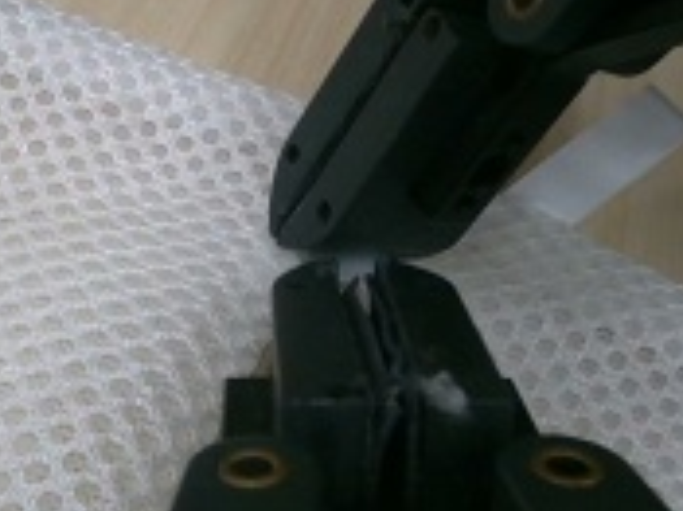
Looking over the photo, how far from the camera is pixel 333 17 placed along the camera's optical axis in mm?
153

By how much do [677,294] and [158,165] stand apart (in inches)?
3.05

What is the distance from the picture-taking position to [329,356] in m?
0.080

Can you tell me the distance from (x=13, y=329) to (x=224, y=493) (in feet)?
0.176

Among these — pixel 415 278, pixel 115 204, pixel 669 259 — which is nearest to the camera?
pixel 415 278

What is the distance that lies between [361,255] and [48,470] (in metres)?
0.046

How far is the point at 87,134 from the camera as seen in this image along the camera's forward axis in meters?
0.123

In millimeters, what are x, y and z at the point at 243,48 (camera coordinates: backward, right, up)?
(-144, -17, 35)

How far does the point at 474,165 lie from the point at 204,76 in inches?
1.90

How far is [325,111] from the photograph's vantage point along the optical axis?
0.363ft

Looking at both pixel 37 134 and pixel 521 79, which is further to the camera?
pixel 37 134

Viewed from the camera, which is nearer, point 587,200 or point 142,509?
point 142,509

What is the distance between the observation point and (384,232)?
10.2 centimetres

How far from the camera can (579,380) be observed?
11.8cm

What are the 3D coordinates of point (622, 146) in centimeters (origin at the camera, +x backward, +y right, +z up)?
(-13.6, 4.4, 1.7)

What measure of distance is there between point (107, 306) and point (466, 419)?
0.185 ft

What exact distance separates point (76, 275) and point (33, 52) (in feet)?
0.127

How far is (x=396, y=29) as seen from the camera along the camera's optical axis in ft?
0.333

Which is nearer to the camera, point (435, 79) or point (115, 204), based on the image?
point (435, 79)

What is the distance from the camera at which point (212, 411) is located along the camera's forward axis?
0.107 m

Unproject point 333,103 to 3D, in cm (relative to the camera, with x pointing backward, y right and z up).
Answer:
(-11.0, -0.1, 2.0)

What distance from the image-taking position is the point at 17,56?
126 mm

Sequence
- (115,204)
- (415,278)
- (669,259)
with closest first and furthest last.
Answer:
1. (415,278)
2. (115,204)
3. (669,259)
